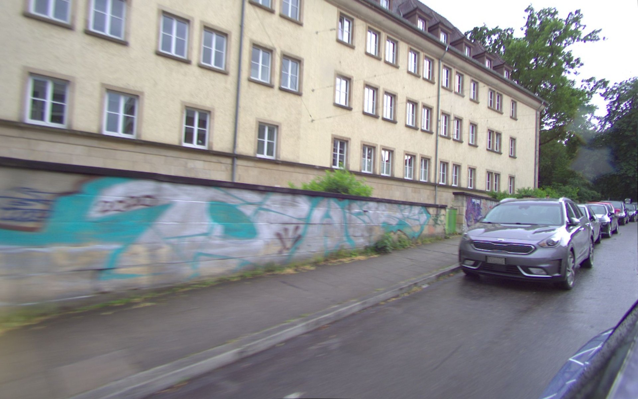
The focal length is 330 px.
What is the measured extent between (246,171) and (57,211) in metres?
13.0

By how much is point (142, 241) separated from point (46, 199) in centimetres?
112

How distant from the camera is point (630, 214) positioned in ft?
71.6

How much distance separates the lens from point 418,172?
80.7 ft

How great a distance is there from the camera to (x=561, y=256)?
5.37m

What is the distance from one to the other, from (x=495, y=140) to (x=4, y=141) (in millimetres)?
34425

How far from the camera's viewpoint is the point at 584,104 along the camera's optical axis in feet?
127

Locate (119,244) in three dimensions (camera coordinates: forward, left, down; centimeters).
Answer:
(417, 247, 59)

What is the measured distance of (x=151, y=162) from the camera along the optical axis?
14.2m

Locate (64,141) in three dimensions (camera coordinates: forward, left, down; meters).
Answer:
(12.42, 9.41, -1.97)

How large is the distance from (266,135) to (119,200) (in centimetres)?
1380

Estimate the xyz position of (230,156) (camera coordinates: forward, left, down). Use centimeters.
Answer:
(1611, 413, -182)

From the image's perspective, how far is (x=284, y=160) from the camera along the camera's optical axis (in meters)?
17.7

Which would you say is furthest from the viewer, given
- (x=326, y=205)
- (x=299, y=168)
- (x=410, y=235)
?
(x=299, y=168)

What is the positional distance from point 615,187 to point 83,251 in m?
84.9

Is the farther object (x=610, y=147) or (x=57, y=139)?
(x=610, y=147)

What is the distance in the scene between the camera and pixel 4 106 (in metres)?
11.5

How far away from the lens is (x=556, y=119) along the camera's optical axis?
3976 cm

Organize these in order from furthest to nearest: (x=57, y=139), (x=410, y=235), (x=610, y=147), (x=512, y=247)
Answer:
(x=610, y=147) → (x=57, y=139) → (x=410, y=235) → (x=512, y=247)

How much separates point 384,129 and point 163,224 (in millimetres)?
19737

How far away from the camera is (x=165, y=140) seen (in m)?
14.6

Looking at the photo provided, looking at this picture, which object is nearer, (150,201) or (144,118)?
(150,201)

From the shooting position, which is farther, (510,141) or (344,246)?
(510,141)
